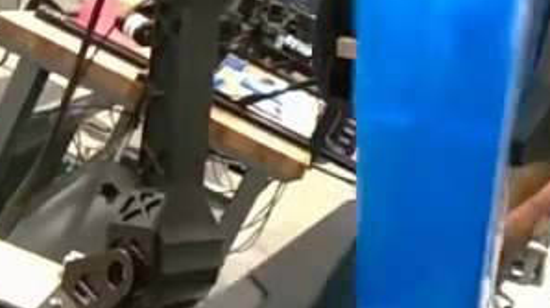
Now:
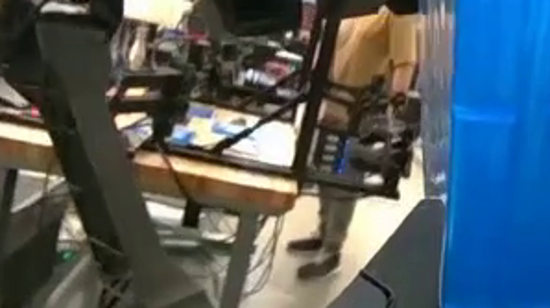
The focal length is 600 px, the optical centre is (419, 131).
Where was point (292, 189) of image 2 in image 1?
[305, 159]
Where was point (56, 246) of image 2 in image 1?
[63, 157]
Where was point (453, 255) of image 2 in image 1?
on the gripper
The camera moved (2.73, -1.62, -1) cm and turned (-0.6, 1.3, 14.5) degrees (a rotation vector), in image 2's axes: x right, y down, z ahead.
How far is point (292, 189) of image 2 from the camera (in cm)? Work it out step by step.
Same point in image 1: (305, 159)
Lens distortion: small
Corrected for the turn = (305, 159) rotated by (0.6, -1.3, -14.5) degrees = (301, 182)
Disparity in x = 301 − 292 = 9 px, too small to triangulate
Depth by eye ≈ 153.5 cm
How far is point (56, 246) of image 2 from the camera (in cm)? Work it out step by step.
Same point in image 1: (63, 157)
Lens distortion: small
Corrected for the turn = (63, 157) rotated by (0.6, -1.3, -14.5) degrees = (62, 242)
Disparity in x = 62 − 56 = 6 px, too small to triangulate
Depth by eye ≈ 199.1 cm
